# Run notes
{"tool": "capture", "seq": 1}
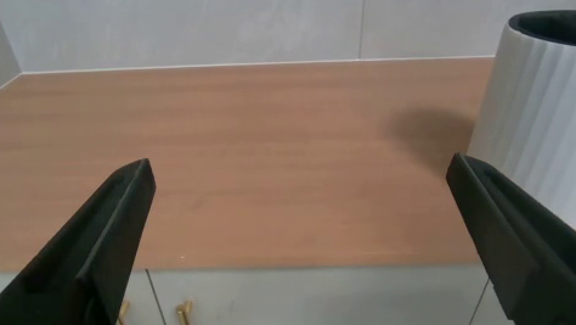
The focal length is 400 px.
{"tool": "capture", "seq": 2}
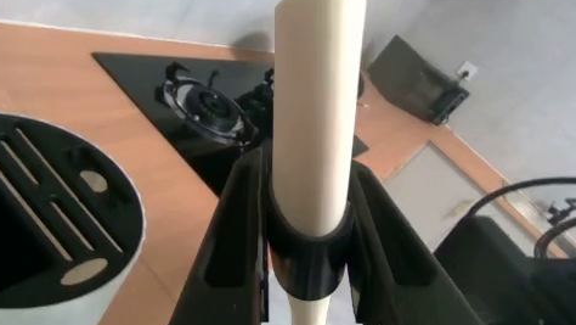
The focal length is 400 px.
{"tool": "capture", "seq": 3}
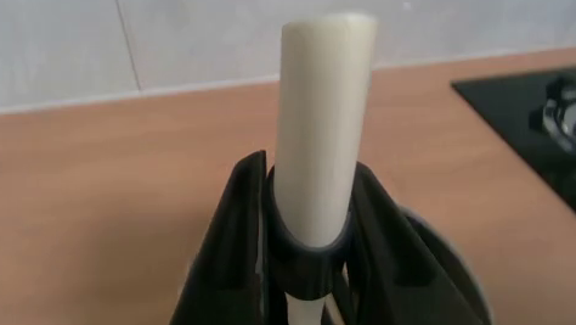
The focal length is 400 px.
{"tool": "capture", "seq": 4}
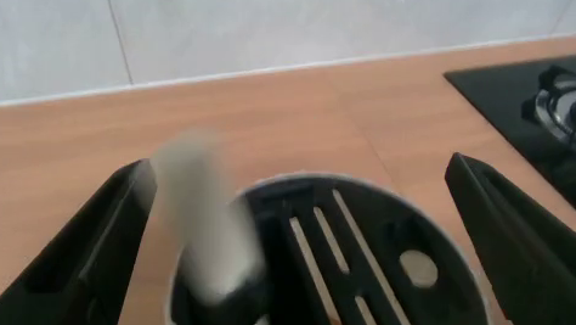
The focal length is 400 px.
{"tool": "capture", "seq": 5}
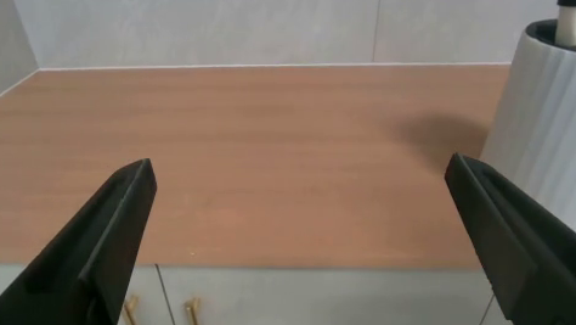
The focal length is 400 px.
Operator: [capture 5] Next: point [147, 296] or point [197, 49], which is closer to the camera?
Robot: Point [147, 296] sits closer.
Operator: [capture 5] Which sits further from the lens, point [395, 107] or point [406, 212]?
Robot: Point [395, 107] lies farther out.
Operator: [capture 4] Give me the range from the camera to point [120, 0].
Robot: Estimated at 0.539 meters.
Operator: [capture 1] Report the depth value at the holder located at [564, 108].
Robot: The holder located at [564, 108] sits about 0.367 meters away.
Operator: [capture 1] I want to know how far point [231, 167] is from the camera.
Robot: Depth: 0.543 meters.
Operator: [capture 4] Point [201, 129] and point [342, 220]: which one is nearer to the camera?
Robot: Point [342, 220] is closer to the camera.
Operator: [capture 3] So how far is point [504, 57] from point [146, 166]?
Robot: They're about 0.721 meters apart.
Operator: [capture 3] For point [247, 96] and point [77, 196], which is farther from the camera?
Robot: Probably point [247, 96].
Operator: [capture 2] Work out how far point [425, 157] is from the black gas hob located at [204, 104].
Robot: approx 1.054 meters
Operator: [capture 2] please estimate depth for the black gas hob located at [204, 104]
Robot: Around 0.795 meters.
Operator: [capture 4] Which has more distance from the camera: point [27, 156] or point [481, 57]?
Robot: Point [481, 57] lies farther out.
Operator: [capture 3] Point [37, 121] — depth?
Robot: Roughly 0.542 meters.
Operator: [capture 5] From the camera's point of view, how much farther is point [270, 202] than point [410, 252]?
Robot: 0.070 meters behind.
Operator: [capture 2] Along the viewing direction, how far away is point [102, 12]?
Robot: 0.777 meters, roughly.
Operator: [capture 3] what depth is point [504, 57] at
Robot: Maybe 0.814 meters.
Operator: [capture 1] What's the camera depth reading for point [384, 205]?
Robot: It's about 0.470 meters away.
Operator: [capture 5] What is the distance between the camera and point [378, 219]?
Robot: Looks like 0.453 meters.
